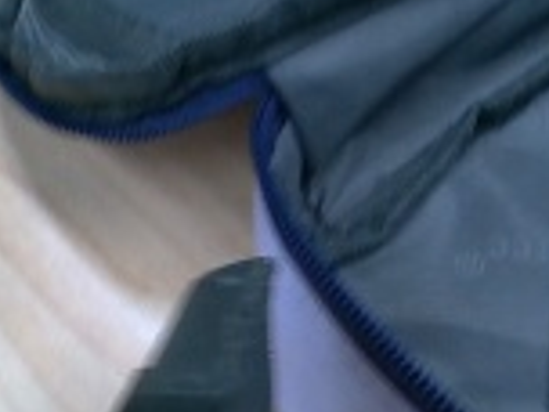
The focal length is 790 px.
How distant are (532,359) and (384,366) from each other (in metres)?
0.05

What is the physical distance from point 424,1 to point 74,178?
91 millimetres

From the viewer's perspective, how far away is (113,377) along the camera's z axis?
0.16 m

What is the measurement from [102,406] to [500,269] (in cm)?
8.8

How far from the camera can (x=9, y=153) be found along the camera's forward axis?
0.20m

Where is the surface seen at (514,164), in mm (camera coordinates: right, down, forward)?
(57, -10, 183)

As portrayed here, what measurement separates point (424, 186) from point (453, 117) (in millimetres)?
20

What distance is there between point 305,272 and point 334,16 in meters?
0.08

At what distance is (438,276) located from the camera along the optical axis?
0.17 meters

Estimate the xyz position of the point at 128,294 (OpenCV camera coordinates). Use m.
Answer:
(-0.031, 0.019, 0.171)

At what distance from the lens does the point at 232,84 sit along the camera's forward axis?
0.17m

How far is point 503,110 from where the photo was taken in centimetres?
19.1

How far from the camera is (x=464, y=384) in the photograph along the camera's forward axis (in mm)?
153

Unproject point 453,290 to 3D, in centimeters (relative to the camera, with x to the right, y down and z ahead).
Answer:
(3.9, 1.8, 16.5)

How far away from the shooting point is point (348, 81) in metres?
0.17

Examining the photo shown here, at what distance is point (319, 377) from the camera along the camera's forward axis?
0.13 m

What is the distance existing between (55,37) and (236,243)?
60mm

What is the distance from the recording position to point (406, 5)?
178 millimetres
